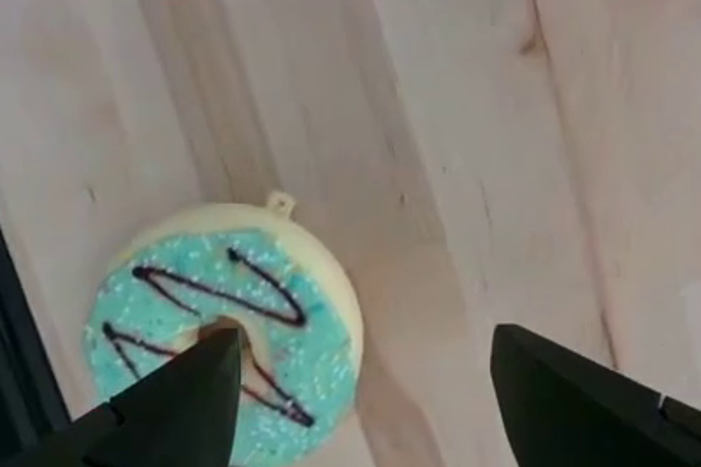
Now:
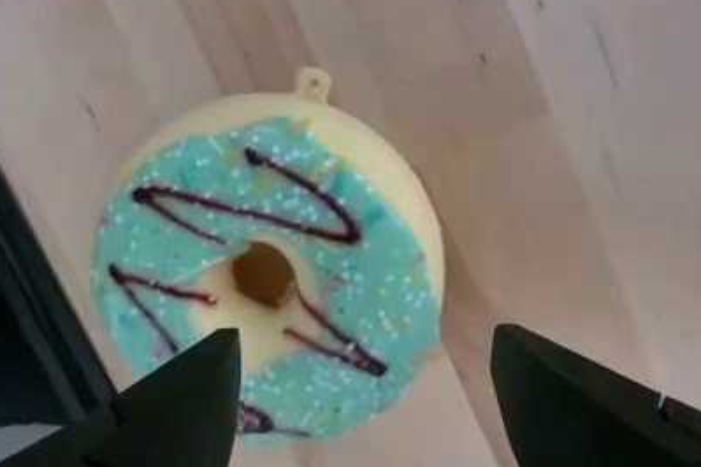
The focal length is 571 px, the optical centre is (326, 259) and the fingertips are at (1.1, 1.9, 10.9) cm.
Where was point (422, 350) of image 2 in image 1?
[341, 409]
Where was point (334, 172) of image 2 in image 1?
[291, 274]
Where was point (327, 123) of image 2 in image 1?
[290, 236]
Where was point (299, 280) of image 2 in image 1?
[254, 349]
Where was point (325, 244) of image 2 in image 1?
[279, 325]
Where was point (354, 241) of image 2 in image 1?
[300, 325]
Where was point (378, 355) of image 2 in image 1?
[309, 410]
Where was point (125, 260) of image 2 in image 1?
[118, 321]
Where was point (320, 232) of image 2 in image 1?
[276, 315]
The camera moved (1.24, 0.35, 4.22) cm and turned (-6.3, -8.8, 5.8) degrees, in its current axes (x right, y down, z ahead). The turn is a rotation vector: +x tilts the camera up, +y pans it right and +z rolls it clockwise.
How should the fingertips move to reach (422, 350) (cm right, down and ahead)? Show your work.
In image 1: (341, 409)
Lens distortion: small
Corrected for the turn = (341, 409) rotated by (6.3, 8.8, -5.8) degrees = (440, 339)
Disparity in x = 440 - 422 = 18 px
Pixels from centre = 440 - 326 = 114 px
Depth = (focal length * move right - pixels from centre * move ahead) / disparity = (571 * 1.24 - 114 * 4.22) / 18 = (708.04 - 481.08) / 18 = 226.96 / 18 = 12.6 cm
Right of the camera = (x - centre x) * depth / focal length = (422 - 326) * 12.6 / 571 = 2.1 cm
Down from the camera = (y - centre y) * depth / focal length = (350 - 259) * 12.6 / 571 = 2.0 cm
Offset = (right, down, depth) - fingertips = (2.1, 2.0, 12.6) - (1.1, 1.9, 10.9) = (1.0, 0.1, 1.7) cm
If I closed now, would that point be between the fingertips? no
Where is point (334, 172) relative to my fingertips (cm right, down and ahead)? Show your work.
In image 1: (291, 274)
Lens distortion: small
Corrected for the turn = (291, 274) rotated by (6.3, 8.8, -5.8) degrees = (377, 210)
Disparity in x = 377 - 334 = 43 px
Pixels from centre = 377 - 326 = 51 px
Depth = (focal length * move right - pixels from centre * move ahead) / disparity = (571 * 1.24 - 51 * 4.22) / 43 = (708.04 - 215.22) / 43 = 492.82 / 43 = 11.5 cm
Right of the camera = (x - centre x) * depth / focal length = (334 - 326) * 11.5 / 571 = 0.2 cm
Down from the camera = (y - centre y) * depth / focal length = (172 - 259) * 11.5 / 571 = -1.8 cm
Offset = (right, down, depth) - fingertips = (0.2, -1.8, 11.5) - (1.1, 1.9, 10.9) = (-0.9, -3.7, 0.6) cm
If I closed now, would that point be between the fingertips? no
